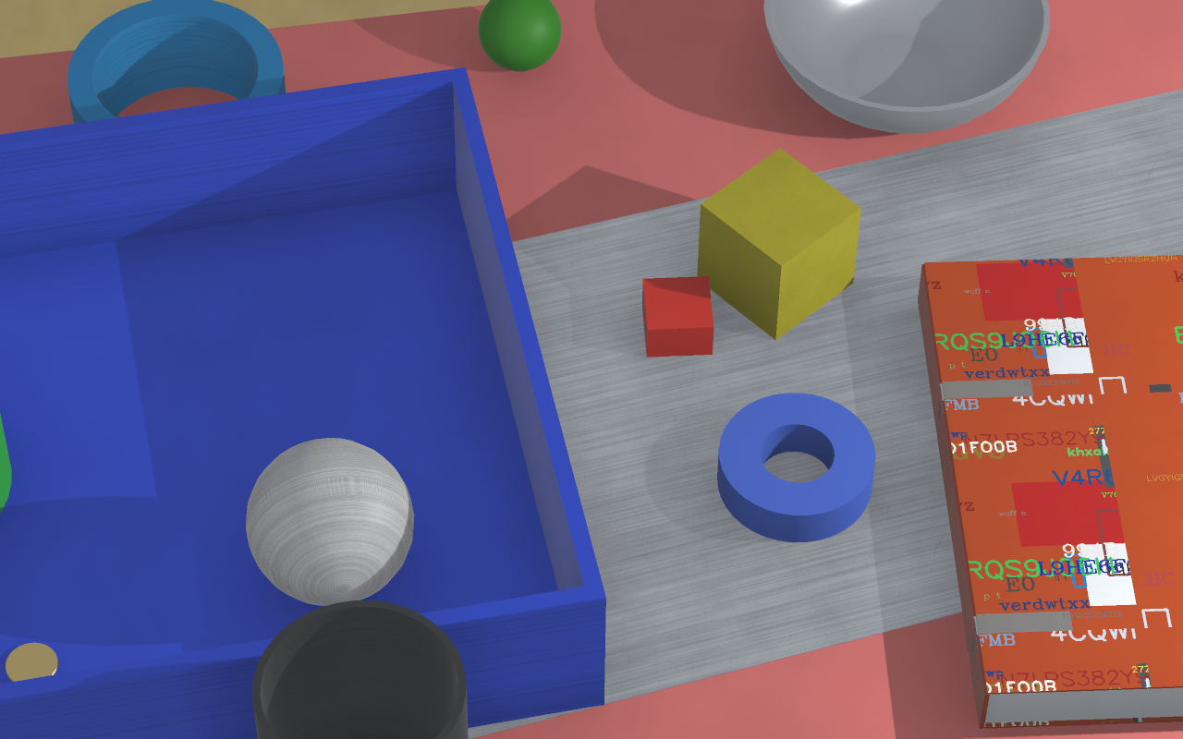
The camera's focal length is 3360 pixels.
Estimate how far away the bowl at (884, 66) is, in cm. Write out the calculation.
True span ~ 11.5 cm
Opposite edges: (785, 66), (1032, 66)
Span in pixels = 1032 - 785 = 247 px
Distance = focal length * true span / span in pixels = 3360 * 11.5 / 247 = 156.4 cm
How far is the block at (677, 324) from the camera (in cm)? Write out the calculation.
True span ~ 3.5 cm
Opposite edges: (676, 277), (679, 354)
Span in pixels = sqrt((679 - 676)**2 + (354 - 277)**2) = 77 px
Distance = focal length * true span / span in pixels = 3360 * 3.5 / 77 = 152.7 cm
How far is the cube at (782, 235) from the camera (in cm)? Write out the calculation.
True span ~ 7.0 cm
Opposite edges: (729, 304), (825, 181)
Span in pixels = sqrt((825 - 729)**2 + (304 - 181)**2) = 156 px
Distance = focal length * true span / span in pixels = 3360 * 7.0 / 156 = 150.8 cm
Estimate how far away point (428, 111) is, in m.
1.515
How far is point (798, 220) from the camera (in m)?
1.484
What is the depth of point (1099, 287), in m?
1.492
